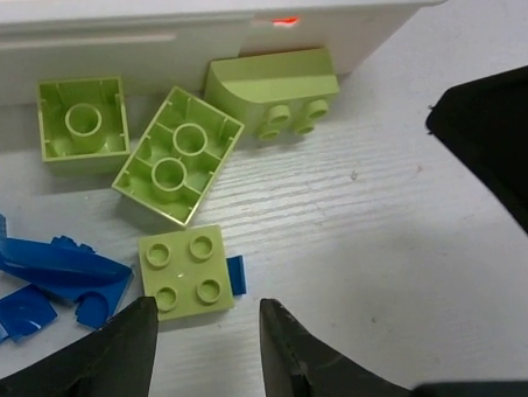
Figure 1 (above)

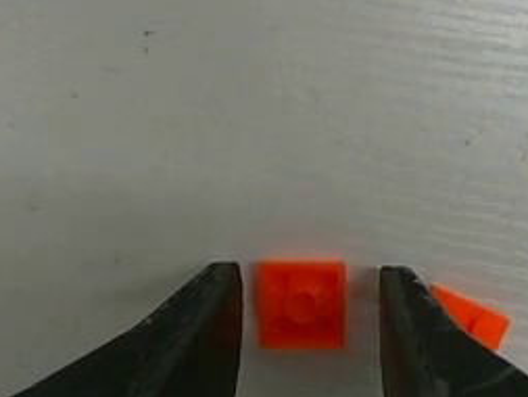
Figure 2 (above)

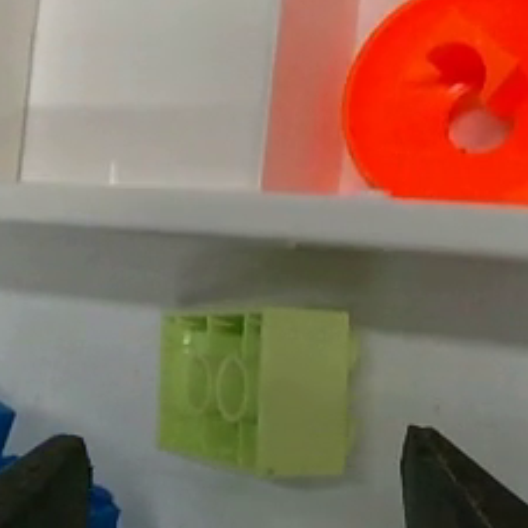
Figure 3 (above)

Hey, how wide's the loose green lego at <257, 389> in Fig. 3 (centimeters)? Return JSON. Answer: {"result_cm": 3.1}
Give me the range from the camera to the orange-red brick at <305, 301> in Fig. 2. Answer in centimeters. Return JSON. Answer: {"result_cm": 15.3}
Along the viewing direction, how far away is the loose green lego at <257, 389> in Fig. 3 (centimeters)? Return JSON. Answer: {"result_cm": 18.2}
